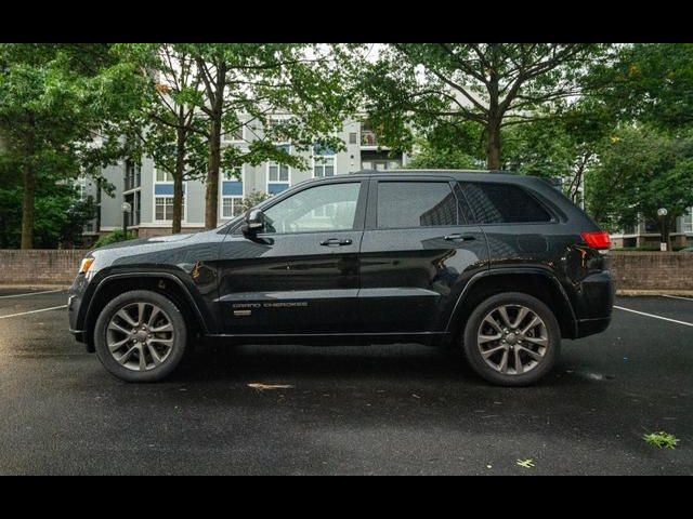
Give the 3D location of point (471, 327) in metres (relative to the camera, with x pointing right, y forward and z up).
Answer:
(1.11, 4.50, -0.60)

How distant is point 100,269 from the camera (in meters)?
4.59

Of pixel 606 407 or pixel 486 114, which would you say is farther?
pixel 486 114

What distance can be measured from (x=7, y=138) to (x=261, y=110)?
9.69 metres

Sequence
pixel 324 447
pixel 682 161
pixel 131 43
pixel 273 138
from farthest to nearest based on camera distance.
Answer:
pixel 682 161, pixel 273 138, pixel 131 43, pixel 324 447

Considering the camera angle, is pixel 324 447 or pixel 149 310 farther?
pixel 149 310

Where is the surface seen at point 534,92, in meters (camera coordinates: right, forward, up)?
(5.85, 15.75, 5.21)

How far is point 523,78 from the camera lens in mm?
14695

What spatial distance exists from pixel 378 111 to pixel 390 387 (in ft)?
41.0

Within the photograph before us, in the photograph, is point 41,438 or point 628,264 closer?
point 41,438

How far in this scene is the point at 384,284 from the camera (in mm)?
4504

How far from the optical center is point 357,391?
4391mm

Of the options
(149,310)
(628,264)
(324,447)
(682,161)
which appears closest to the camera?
(324,447)

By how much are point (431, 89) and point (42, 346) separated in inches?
520

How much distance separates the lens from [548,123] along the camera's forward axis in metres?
17.0

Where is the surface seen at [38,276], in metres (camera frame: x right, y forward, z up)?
(-10.69, 17.56, -0.58)

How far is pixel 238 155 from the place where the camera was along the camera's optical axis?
20.2 meters

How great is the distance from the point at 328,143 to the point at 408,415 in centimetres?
1599

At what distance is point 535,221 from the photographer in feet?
15.2

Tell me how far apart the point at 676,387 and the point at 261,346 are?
14.5 feet

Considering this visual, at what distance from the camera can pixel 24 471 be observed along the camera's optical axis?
2.77m

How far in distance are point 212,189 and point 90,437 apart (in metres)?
14.1

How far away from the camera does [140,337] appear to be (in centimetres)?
459
